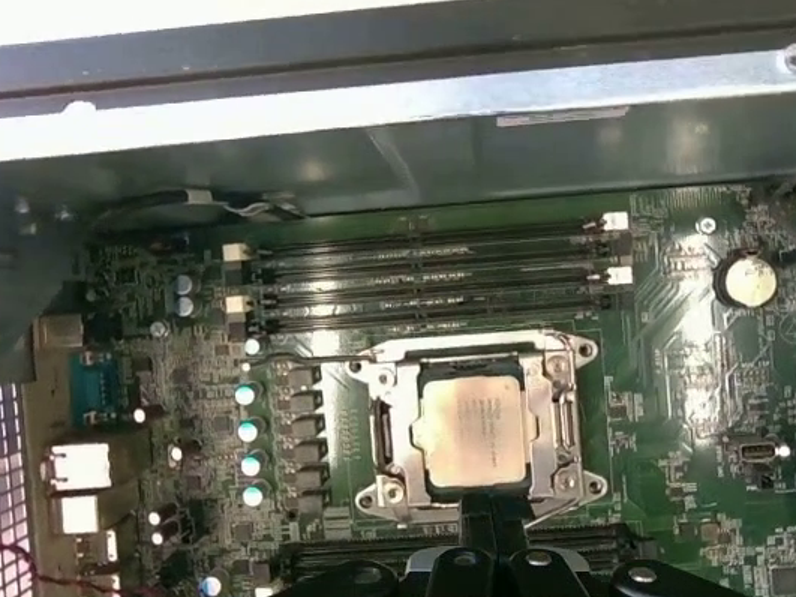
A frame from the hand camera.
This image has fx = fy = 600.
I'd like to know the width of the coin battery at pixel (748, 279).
approx. 24 mm
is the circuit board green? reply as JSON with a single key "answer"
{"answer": "yes"}
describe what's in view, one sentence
A gripper reaches over a green motherboard inside a metal case, with a CPU in a metal-framed socket, memory slots, and a coin battery in view.
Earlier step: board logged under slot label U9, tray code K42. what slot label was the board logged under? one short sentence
The board was logged under slot label U9.
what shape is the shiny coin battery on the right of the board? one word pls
Round
